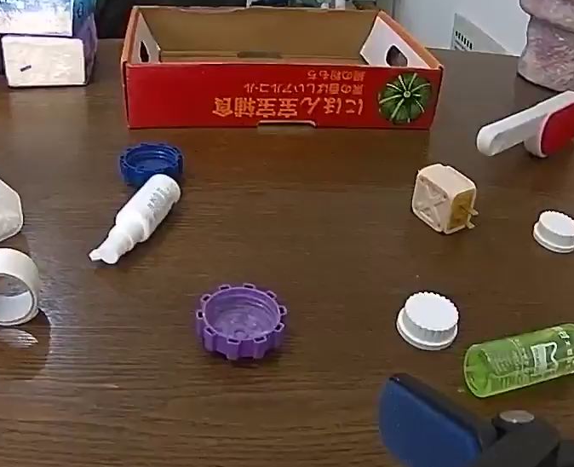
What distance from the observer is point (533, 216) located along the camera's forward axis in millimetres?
558

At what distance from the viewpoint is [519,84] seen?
0.86 meters

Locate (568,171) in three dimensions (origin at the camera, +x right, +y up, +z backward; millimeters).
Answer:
(307, 64, -641)

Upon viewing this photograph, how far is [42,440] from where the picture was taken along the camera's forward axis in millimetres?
315

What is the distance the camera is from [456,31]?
1804 mm

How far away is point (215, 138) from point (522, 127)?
12.08 inches

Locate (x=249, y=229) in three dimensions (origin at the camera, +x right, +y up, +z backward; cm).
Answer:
(-3.0, 0.3, -49.9)

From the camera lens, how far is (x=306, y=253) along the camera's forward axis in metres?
0.48

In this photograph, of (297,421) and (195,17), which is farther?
(195,17)

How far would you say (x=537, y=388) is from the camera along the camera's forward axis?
38.3 cm

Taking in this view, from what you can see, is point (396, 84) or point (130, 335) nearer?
point (130, 335)

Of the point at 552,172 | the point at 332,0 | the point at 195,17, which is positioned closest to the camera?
the point at 552,172

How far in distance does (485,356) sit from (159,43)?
24.15 inches

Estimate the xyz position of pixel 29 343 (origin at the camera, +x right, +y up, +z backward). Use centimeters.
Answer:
(-16.0, -7.0, -37.4)

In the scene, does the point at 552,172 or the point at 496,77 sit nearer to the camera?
the point at 552,172

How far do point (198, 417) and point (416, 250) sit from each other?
0.23m

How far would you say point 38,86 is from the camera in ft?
2.33

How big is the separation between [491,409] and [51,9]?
60.9cm

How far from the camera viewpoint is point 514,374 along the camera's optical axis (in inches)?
14.21

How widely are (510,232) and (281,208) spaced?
201mm

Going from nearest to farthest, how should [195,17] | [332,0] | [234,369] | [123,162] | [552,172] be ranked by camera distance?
[234,369] < [123,162] < [552,172] < [195,17] < [332,0]

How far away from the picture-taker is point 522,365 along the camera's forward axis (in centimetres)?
36.2

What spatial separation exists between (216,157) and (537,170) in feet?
1.10
